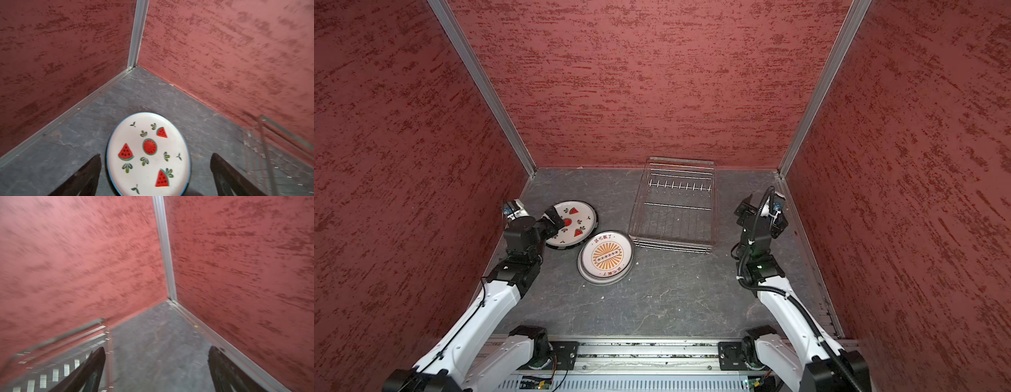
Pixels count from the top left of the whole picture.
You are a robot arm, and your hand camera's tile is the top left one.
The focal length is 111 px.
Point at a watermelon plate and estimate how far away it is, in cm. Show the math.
Pixel: (149, 152)
Endpoints: (106, 154), (189, 154)
Span in the image = 189 - 106 = 83 px
Real span ≈ 20.9 cm
Depth = focal length * real span / span in the image = 111 * 20.9 / 83 = 28.0 cm
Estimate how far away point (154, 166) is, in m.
0.261
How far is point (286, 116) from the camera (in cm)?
43.4
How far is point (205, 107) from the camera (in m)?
0.514
